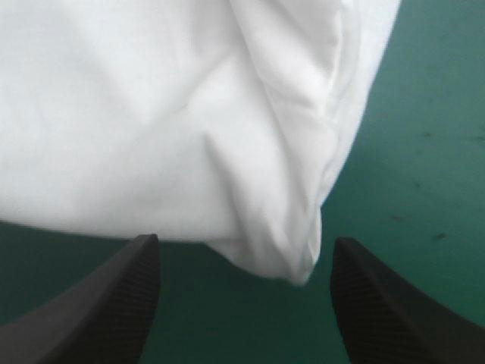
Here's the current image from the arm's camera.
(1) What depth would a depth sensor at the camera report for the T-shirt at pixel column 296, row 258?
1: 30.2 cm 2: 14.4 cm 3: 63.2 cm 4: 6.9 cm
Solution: 2
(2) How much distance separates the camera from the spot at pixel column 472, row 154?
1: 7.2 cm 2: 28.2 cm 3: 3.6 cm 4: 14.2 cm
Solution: 4
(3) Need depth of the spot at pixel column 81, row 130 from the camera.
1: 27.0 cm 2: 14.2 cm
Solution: 2
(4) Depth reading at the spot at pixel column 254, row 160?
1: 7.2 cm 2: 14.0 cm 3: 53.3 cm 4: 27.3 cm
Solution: 2
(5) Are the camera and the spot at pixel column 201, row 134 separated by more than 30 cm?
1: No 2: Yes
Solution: 1
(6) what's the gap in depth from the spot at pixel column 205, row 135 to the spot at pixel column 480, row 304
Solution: 2.2 cm
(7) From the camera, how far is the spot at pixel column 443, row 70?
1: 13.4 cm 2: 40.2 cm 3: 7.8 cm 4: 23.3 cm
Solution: 1
